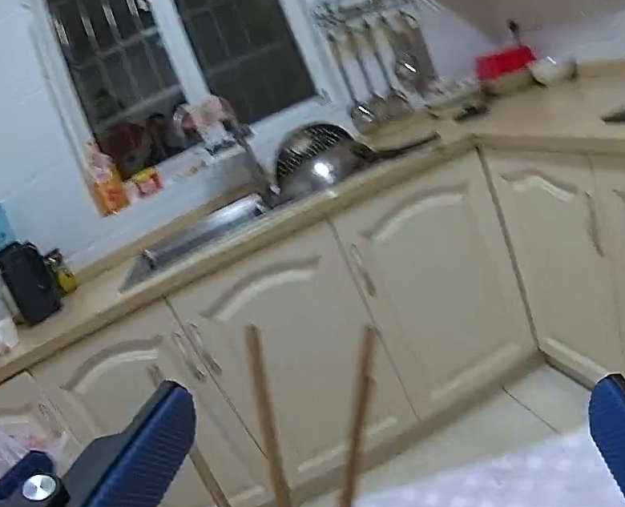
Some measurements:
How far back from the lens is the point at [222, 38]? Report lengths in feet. around 5.4 feet
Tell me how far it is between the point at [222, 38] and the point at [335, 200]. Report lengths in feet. around 2.9 feet
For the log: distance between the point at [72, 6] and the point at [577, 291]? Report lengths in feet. around 6.1 feet
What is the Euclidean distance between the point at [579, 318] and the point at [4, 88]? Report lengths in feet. around 6.3 feet
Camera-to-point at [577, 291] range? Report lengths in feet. around 3.5 feet
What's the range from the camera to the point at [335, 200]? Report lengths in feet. around 3.8 feet
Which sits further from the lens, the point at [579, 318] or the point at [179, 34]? the point at [179, 34]
